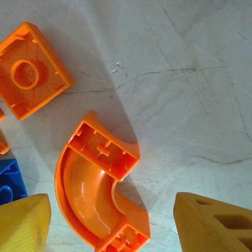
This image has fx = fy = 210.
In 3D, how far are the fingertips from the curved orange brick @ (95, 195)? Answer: It measures 1.9 cm.
